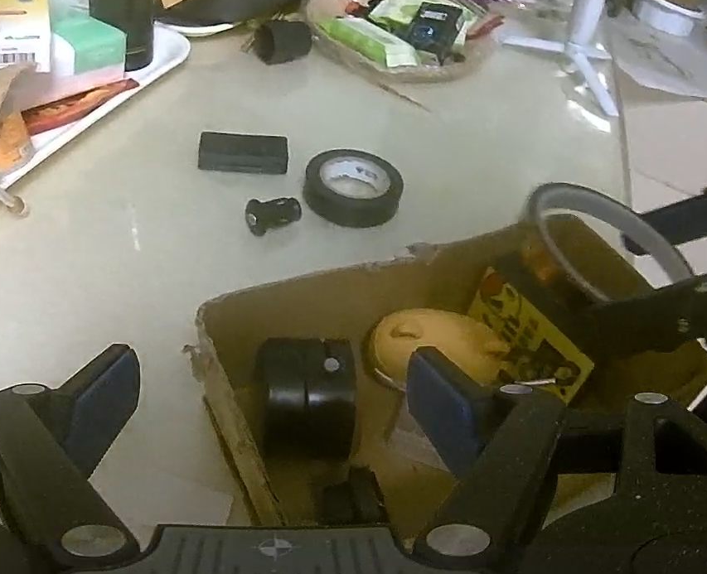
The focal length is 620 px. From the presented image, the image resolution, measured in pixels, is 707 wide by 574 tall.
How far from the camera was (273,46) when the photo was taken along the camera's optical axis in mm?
577

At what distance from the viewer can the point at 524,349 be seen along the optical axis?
0.327 metres

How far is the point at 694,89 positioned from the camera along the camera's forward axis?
4.175 ft

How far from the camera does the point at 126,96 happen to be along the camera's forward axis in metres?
0.471

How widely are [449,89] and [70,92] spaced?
37.9 cm

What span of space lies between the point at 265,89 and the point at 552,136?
290 mm

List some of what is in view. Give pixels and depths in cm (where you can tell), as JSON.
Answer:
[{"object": "black cylinder", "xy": [309, 394], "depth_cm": 25.9}, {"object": "toy", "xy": [425, 332]}, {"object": "yellow-black card", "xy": [525, 328], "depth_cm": 32.4}, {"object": "small black case", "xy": [243, 151], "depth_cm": 45.0}, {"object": "black tape roll", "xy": [352, 189], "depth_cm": 46.6}, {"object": "box", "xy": [322, 303], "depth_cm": 29.5}]

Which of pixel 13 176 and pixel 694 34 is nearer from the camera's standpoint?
pixel 13 176

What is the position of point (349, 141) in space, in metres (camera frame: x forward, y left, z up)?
(0.514, 0.003, 0.123)

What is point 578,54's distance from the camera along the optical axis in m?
0.698

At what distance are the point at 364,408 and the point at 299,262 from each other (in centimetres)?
12.2

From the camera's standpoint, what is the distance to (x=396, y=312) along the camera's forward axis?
32.9cm

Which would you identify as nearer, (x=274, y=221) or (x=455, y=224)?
(x=274, y=221)

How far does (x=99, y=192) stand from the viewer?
0.411 meters

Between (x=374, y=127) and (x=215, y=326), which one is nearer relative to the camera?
(x=215, y=326)

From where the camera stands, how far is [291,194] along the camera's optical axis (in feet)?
1.471

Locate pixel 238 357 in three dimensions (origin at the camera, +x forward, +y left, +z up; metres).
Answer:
(0.289, 0.054, -0.034)

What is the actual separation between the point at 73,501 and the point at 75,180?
0.400m
